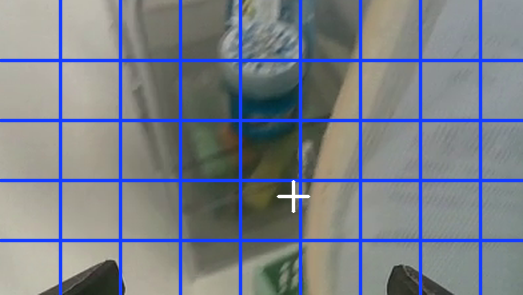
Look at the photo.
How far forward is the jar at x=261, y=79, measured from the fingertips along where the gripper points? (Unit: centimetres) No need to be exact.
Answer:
23 cm
